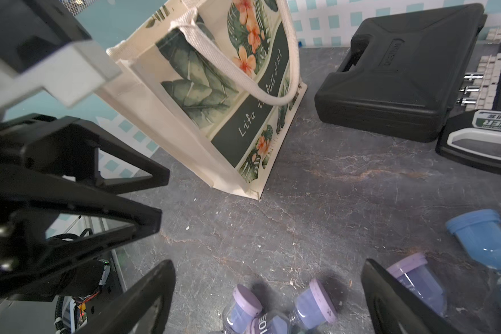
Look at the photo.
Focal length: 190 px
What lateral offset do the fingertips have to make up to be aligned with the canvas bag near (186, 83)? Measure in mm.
93 mm to the left
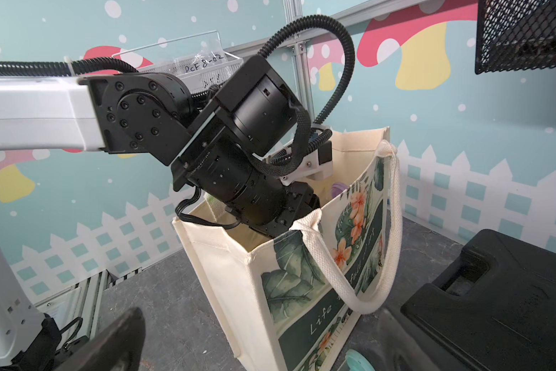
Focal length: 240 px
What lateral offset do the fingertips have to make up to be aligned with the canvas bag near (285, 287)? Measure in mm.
23 mm to the right
